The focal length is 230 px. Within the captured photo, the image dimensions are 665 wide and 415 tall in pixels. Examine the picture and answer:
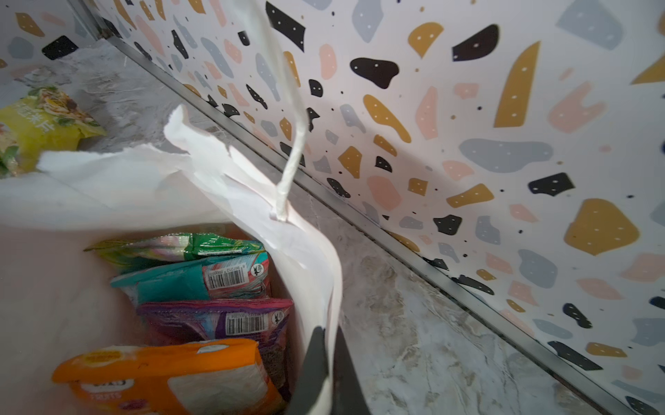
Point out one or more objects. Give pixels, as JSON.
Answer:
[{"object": "orange packet", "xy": [162, 378]}, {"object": "teal packet", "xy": [194, 280]}, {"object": "paper bag", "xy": [107, 187]}, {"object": "purple packet", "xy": [215, 319]}, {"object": "white cord handles", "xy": [301, 130]}, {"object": "green packet", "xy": [180, 248]}]

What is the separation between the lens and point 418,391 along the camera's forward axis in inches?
11.34

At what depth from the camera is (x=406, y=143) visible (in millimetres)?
257

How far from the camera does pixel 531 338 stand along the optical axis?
34.7 cm

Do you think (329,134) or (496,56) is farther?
(329,134)

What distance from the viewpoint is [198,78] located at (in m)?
0.43

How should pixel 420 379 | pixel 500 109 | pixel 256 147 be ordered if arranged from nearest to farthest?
pixel 500 109
pixel 420 379
pixel 256 147

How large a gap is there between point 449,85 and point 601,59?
8.3cm

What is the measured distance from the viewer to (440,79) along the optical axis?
0.19m

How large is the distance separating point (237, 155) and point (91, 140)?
0.46m

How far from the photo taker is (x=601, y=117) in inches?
5.95

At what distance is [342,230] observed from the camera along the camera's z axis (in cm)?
36.7

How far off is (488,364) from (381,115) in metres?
0.33

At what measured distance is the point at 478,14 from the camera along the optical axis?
15.4cm

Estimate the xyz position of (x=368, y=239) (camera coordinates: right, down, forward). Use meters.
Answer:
(0.064, 0.048, 0.366)

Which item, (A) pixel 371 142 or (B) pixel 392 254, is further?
(B) pixel 392 254

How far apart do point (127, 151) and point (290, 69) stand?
22.3 centimetres

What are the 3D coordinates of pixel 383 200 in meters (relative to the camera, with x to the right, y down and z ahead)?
(0.084, -0.008, 0.350)
